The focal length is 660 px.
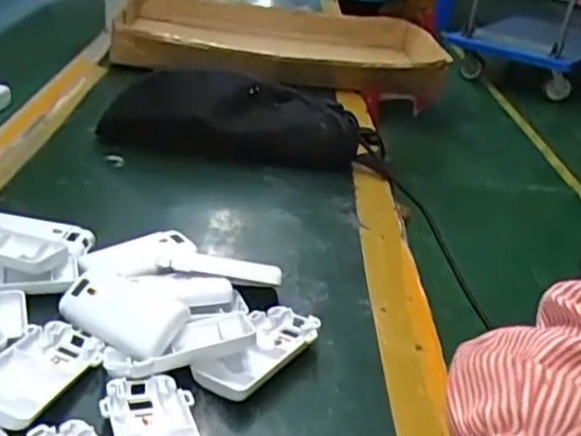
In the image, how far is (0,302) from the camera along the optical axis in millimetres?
443

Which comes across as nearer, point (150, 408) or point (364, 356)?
point (150, 408)

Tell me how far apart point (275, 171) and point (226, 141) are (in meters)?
0.066

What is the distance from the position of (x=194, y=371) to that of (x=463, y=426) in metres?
0.182

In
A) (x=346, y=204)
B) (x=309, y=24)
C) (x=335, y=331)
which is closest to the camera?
(x=335, y=331)

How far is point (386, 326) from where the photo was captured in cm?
49.4

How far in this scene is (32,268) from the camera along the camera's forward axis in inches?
18.02

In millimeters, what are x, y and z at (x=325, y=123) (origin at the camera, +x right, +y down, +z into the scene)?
(39, -106, 741)

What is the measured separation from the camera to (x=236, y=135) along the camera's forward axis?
0.717m

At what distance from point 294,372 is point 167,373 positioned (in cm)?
8.6

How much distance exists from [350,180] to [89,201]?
0.919ft

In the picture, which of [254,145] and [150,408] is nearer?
[150,408]

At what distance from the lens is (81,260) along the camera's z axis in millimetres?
499

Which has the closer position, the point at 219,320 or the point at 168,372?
the point at 168,372

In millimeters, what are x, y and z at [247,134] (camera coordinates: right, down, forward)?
(-47, -92, 719)

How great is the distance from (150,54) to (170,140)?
0.414 meters

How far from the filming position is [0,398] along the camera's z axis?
0.351 m

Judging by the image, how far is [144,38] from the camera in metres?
1.038

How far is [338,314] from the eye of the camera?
1.636 feet

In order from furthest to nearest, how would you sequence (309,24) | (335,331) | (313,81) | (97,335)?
(309,24), (313,81), (335,331), (97,335)

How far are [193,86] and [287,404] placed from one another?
0.396 metres

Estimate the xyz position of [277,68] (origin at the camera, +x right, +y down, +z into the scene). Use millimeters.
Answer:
(-21, -230, 1014)

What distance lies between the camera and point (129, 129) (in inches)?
27.80
